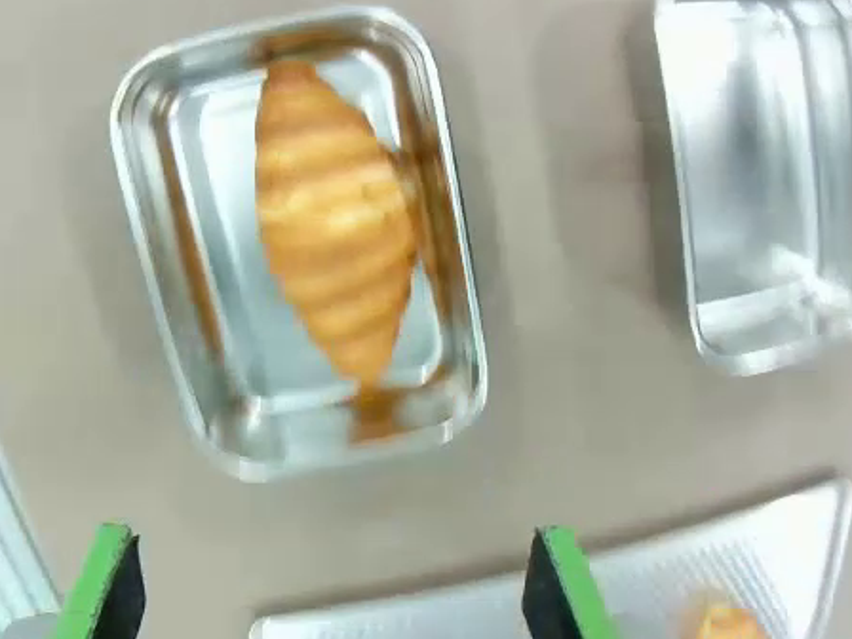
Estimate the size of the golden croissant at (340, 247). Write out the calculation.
Actual size ≈ 14.8 cm
Edge pixels: (303, 62), (368, 385)
Apparent size = √((368 - 303)² + (385 - 62)²) = 329 px
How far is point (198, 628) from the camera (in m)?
0.394
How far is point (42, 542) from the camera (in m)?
0.375
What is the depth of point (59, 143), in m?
0.307
